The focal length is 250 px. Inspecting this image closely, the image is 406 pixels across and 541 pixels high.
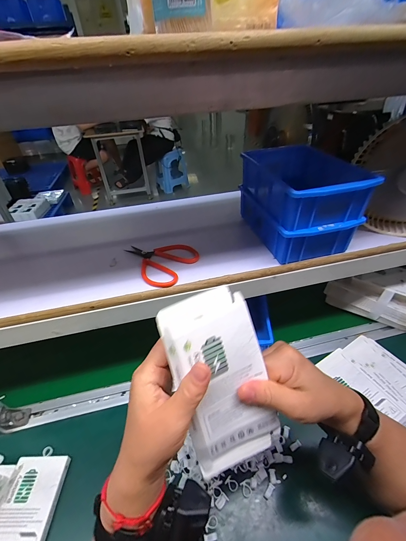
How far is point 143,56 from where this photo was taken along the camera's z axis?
0.555 ft

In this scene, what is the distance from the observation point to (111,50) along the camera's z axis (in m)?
0.162

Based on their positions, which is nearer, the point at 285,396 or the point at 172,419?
the point at 172,419

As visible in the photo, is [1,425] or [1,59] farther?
[1,425]

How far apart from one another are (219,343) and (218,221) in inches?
14.40

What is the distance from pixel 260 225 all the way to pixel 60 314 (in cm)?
34.1

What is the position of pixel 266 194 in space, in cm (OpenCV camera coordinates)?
(10.0, -12.0, 39.1)

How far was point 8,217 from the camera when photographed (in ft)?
1.840

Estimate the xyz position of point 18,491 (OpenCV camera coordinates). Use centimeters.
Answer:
(-26.6, 31.9, 35.8)

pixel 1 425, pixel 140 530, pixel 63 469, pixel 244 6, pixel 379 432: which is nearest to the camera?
pixel 140 530

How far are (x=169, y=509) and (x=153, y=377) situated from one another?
13.0 centimetres

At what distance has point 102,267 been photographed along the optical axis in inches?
16.27

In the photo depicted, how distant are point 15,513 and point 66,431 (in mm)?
104

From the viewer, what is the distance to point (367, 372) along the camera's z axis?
46.0 centimetres

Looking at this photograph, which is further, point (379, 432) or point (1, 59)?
point (379, 432)

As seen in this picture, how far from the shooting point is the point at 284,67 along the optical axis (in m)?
0.232

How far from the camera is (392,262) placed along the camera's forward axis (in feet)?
1.437

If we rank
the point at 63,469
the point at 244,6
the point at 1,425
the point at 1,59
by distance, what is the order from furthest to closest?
the point at 1,425, the point at 63,469, the point at 244,6, the point at 1,59

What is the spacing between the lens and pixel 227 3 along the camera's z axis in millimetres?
224

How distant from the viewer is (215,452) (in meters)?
0.233

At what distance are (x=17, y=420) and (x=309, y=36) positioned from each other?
64.7 centimetres

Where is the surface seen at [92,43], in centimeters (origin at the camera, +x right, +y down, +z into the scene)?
(-7.0, -14.5, 15.9)

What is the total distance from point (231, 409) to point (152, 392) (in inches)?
3.07
